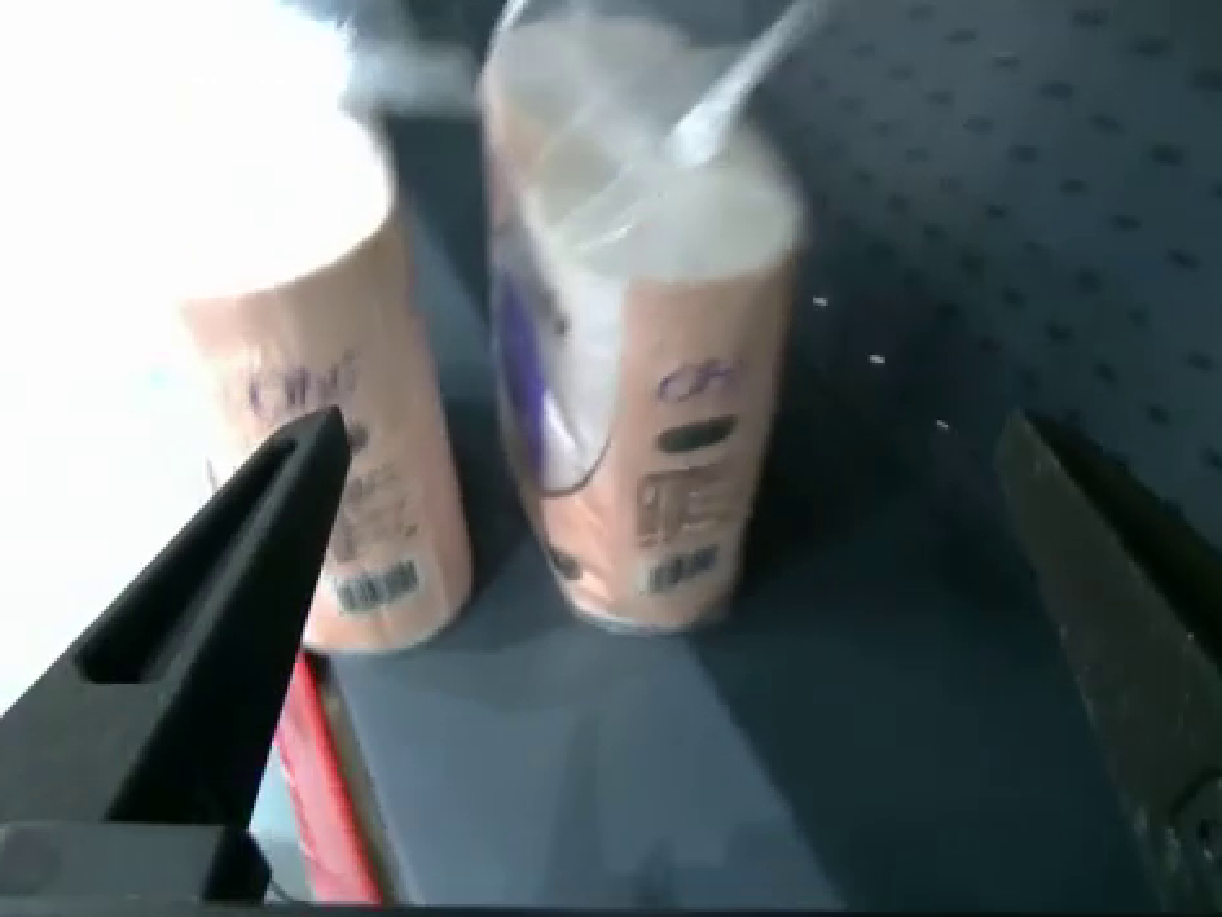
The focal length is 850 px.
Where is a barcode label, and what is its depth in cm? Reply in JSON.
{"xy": [374, 591], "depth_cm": 31.5}
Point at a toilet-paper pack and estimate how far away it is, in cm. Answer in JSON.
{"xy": [643, 242], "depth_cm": 24.0}
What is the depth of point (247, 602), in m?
0.091
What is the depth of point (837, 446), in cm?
44.0
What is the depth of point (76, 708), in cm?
7.4
